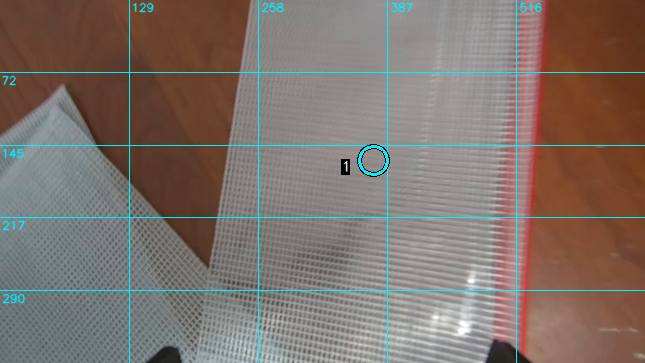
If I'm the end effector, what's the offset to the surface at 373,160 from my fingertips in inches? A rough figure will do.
right 1 inch; up 0 inches; forward 4 inches

